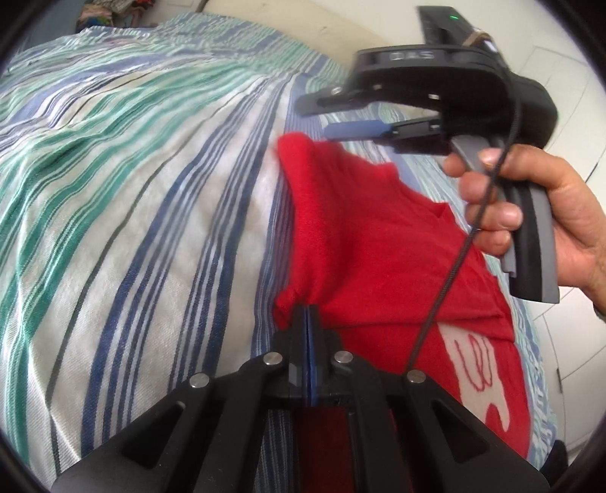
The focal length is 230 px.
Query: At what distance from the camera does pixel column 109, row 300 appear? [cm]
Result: 6.2 cm.
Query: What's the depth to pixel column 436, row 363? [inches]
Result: 4.8 in.
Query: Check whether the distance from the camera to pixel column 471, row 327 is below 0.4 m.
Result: Yep.
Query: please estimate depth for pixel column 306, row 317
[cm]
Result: 10.2 cm.
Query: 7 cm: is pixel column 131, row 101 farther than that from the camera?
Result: Yep.
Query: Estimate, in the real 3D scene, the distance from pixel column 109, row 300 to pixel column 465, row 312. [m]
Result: 0.253 m.
